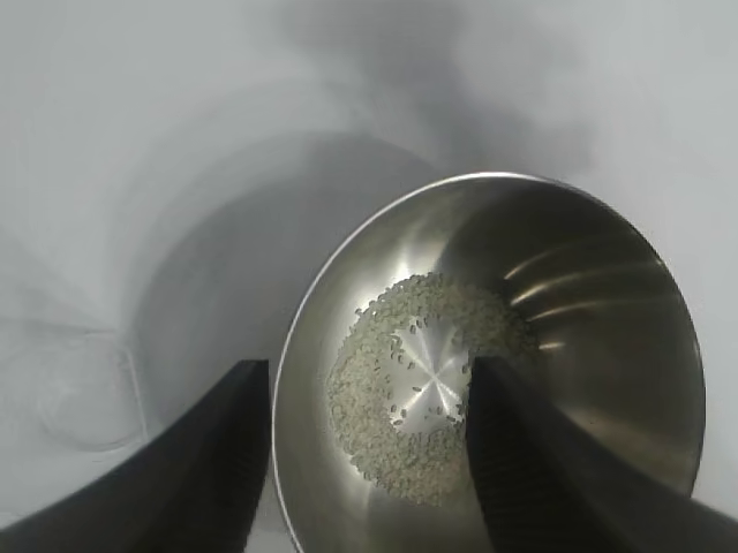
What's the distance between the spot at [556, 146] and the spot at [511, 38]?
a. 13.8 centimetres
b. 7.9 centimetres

b

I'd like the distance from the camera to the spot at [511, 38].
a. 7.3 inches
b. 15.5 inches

b

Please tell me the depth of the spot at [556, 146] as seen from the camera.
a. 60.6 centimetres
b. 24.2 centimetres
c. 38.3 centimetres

c

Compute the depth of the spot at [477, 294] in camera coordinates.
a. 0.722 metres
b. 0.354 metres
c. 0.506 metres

b

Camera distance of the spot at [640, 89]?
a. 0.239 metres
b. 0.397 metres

b

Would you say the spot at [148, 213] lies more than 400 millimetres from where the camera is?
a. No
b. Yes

a

